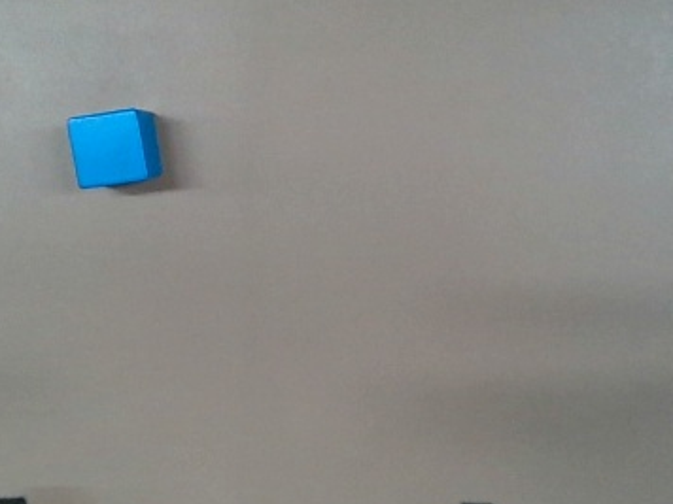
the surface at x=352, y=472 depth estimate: 58 cm
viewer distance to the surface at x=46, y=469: 57 cm
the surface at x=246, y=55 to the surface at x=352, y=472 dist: 33 cm
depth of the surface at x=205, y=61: 53 cm
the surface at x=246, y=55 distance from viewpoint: 53 cm
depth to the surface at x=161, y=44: 53 cm
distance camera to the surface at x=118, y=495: 58 cm
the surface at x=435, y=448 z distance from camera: 58 cm
